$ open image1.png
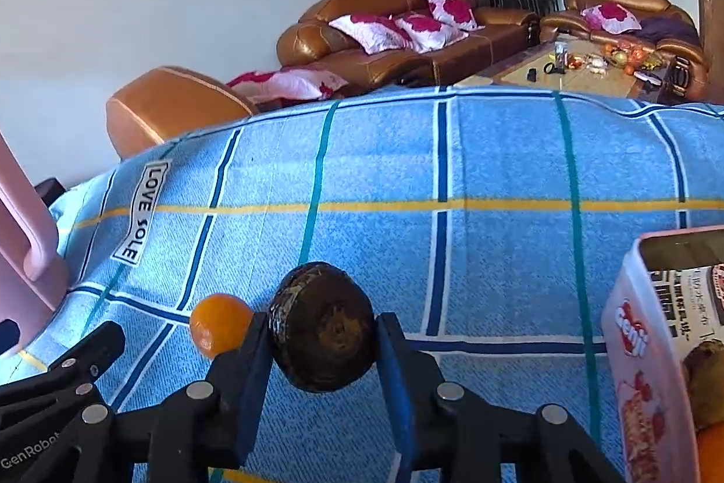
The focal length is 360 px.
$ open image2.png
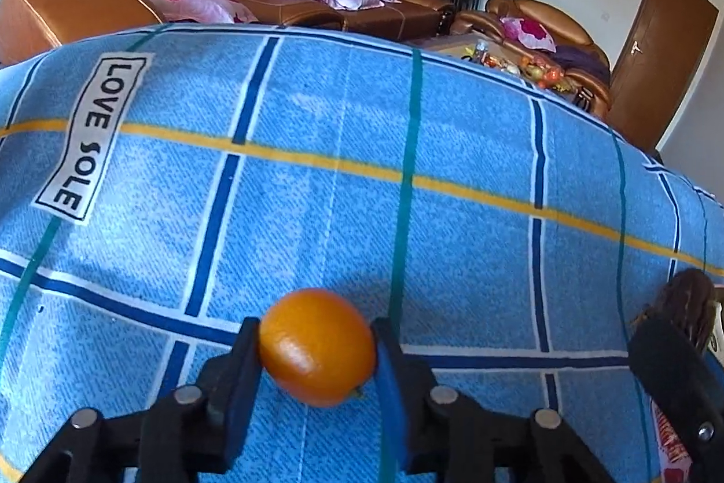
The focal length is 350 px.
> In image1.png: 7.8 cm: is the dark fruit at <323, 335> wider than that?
Nope.
